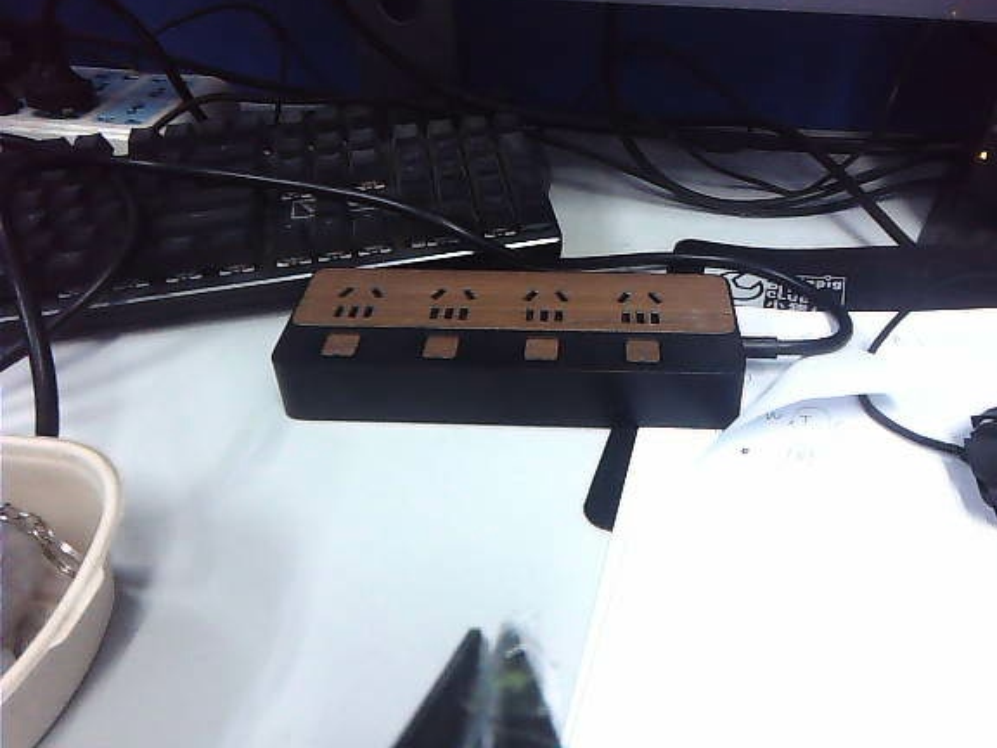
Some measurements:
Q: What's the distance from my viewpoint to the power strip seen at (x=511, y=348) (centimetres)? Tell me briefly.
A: The power strip seen at (x=511, y=348) has a depth from the camera of 32.6 centimetres.
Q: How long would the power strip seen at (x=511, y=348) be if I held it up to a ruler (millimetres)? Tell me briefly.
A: The longest side of the power strip seen at (x=511, y=348) is approximately 193 millimetres.
